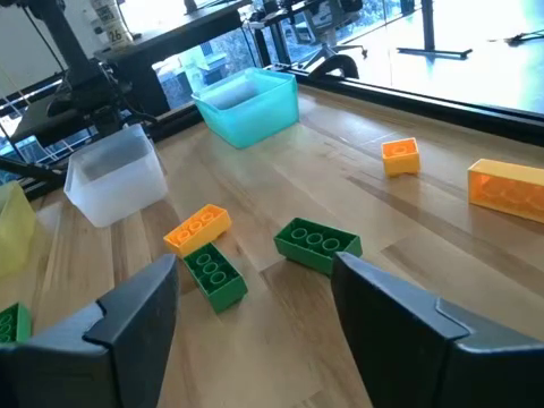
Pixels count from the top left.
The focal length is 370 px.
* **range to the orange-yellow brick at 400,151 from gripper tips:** 30.6 cm
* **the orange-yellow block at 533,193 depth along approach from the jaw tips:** 14.6 cm
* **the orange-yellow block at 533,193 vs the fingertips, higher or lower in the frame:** higher
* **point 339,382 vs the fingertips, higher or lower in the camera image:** lower
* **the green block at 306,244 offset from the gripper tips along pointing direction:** 17.6 cm
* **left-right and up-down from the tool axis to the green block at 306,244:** right by 5.7 cm / down by 8.0 cm
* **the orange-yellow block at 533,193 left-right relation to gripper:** right
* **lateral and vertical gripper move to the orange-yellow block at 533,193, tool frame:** right by 20.5 cm / down by 2.5 cm
